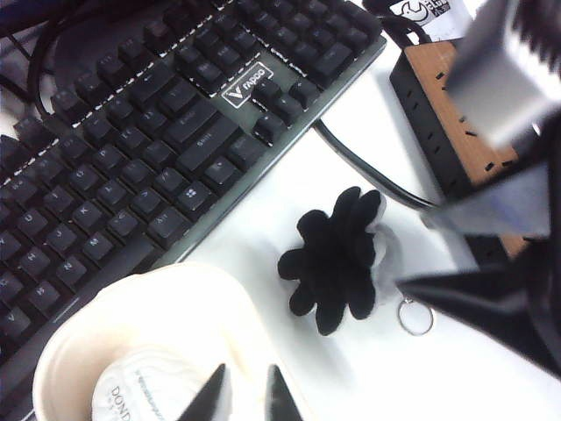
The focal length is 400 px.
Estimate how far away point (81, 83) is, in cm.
26.3
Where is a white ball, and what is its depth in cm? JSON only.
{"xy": [149, 385], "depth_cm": 19.9}
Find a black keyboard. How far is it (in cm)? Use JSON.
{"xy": [152, 144], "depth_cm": 25.9}
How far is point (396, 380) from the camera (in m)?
0.25
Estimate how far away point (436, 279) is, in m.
0.18
